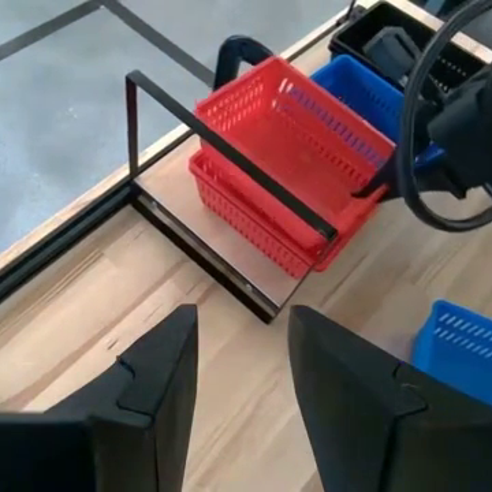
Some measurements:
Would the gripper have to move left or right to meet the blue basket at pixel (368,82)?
right
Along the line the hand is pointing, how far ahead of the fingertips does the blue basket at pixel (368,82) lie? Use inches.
16.0in
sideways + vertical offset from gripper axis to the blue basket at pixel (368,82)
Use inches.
6.1in right / 2.5in up
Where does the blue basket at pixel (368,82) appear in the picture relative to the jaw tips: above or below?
above
